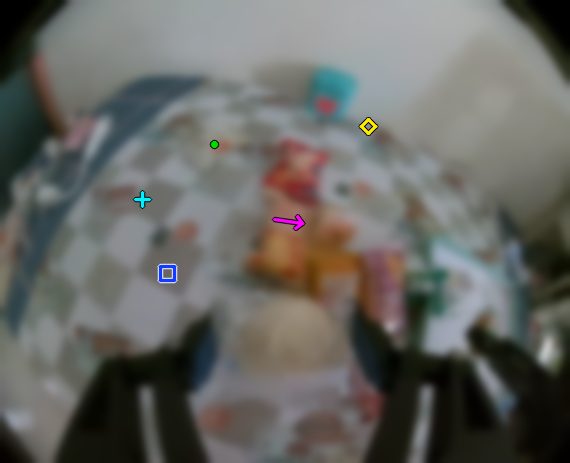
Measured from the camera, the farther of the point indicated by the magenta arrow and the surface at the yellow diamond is the surface at the yellow diamond.
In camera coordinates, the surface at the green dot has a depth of 26.9 centimeters.
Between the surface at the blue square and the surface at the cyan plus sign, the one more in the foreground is the surface at the blue square.
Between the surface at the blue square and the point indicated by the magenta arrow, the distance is 15.2 centimeters.
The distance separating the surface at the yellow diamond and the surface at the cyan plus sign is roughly 43.0 centimeters.
